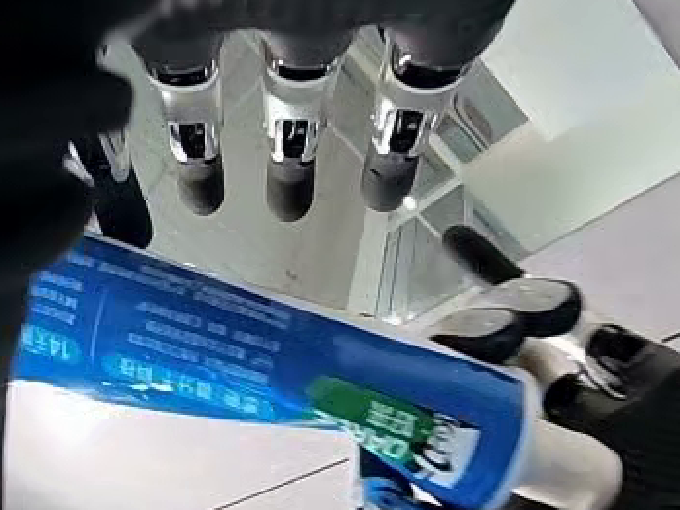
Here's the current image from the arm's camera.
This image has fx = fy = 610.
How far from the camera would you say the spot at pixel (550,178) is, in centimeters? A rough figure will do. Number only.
71
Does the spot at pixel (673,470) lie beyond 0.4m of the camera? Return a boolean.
False
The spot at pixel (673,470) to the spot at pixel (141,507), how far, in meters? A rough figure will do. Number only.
1.11
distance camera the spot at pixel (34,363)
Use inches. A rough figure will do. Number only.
6
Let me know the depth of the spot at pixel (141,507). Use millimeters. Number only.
1114
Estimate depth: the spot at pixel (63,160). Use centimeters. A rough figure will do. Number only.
7
